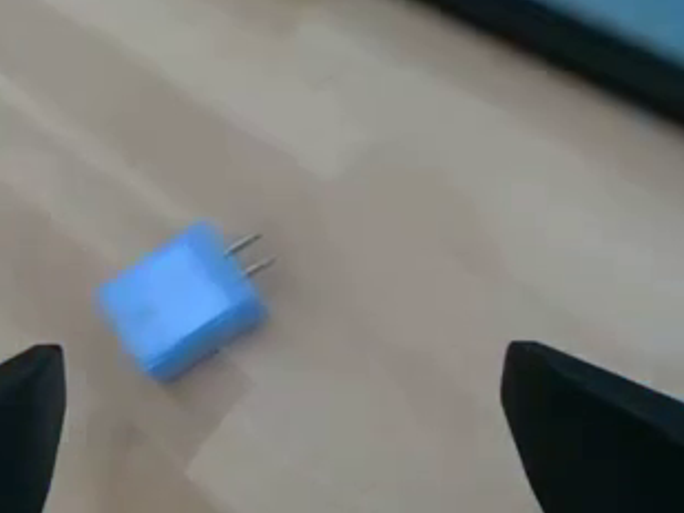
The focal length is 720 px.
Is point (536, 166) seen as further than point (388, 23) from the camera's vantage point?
No

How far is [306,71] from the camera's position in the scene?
13.89 inches

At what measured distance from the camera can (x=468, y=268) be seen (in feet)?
1.03

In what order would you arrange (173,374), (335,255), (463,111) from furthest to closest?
(463,111) → (335,255) → (173,374)

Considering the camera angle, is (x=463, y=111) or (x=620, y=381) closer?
(x=620, y=381)

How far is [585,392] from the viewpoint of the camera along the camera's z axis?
93 mm

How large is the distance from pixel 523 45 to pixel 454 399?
16.6 centimetres

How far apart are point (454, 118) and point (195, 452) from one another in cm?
18.7

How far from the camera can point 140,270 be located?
29.1 cm

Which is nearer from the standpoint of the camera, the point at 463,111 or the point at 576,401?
the point at 576,401

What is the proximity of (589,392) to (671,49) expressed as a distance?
0.28 metres

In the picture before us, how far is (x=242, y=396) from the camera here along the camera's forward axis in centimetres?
29.7

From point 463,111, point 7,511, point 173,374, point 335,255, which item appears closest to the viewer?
point 7,511

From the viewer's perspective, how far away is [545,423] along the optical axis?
10.1 centimetres

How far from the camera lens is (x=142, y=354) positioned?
27.8cm

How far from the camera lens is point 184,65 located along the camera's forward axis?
14.13 inches

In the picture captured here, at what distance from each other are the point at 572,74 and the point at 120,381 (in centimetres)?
24.2

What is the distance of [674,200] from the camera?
319 millimetres

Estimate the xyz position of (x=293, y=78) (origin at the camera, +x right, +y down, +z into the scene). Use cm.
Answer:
(-2.5, -8.7, 35.2)

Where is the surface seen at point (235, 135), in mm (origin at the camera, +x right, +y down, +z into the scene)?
(-52, -58, 342)

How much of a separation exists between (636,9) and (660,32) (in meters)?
0.02

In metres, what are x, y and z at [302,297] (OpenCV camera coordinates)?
(-0.018, 0.018, 0.312)

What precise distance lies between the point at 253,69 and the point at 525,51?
12.7 cm
